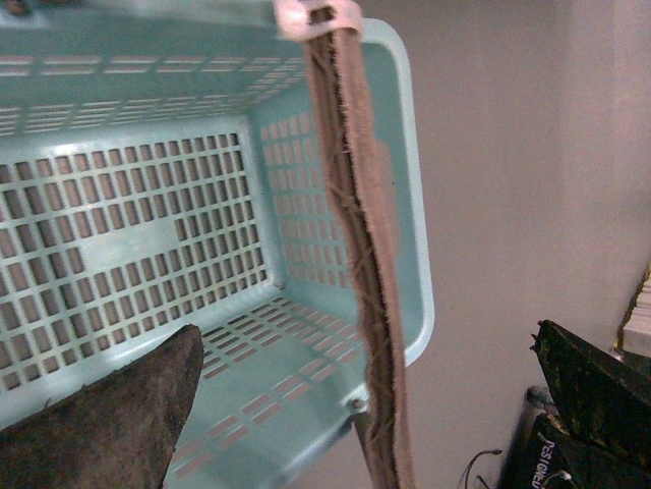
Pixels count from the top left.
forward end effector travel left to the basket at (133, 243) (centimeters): 24.9
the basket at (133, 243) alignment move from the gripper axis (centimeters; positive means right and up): [-18.5, -11.3]
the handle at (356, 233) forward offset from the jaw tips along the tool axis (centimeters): 3.4
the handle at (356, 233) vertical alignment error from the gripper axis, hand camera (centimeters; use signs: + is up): 1.1
